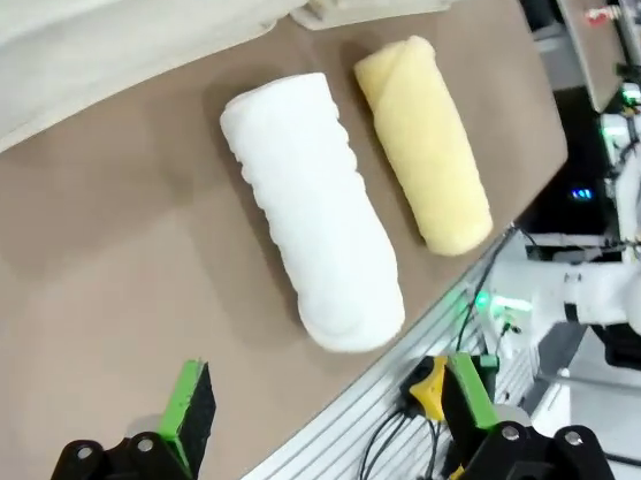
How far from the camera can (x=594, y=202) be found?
80.76 inches

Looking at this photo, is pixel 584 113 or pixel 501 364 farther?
pixel 584 113

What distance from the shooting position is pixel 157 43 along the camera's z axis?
0.697 ft

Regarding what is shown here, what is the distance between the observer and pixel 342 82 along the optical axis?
385 millimetres

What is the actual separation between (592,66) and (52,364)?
74.08 inches

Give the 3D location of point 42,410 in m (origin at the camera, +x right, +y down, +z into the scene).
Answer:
(-0.190, 0.115, 0.223)

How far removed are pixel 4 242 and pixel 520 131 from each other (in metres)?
0.682

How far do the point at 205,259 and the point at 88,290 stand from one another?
0.090 metres

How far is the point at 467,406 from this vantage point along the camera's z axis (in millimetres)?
107

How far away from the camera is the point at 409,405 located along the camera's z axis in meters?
0.632

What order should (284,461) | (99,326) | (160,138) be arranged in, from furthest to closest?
(284,461) > (160,138) > (99,326)

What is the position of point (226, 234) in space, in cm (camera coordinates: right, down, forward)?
(-7.2, -0.5, 31.2)

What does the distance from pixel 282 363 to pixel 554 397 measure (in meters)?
0.931

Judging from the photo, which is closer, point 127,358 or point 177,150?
point 127,358

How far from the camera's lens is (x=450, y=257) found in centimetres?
47.7

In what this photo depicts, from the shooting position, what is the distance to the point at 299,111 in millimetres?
274

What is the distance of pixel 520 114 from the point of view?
24.13 inches

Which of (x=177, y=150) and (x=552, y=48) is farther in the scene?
(x=552, y=48)

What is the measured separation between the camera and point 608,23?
166.7 centimetres

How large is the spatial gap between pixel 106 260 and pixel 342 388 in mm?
240

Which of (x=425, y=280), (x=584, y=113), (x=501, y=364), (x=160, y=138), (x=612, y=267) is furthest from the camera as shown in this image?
(x=584, y=113)

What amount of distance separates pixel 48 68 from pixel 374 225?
0.236m

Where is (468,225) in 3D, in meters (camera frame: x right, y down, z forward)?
(0.144, -0.015, 0.388)
